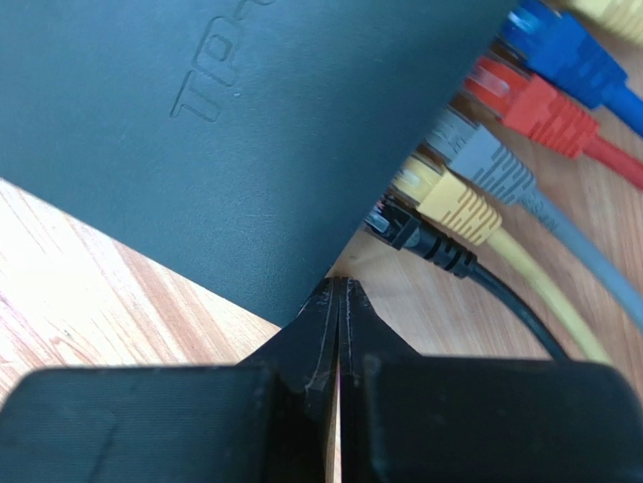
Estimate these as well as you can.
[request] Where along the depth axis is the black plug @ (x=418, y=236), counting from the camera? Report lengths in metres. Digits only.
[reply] 0.120
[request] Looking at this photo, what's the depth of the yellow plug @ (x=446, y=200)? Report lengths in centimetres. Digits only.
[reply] 11.2
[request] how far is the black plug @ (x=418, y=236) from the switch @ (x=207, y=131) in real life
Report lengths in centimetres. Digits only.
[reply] 6.2
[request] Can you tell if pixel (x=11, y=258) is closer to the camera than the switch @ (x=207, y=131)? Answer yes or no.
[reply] no
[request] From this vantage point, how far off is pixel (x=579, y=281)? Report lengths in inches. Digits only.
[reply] 5.6
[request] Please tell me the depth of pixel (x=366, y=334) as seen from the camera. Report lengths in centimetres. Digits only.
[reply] 9.4
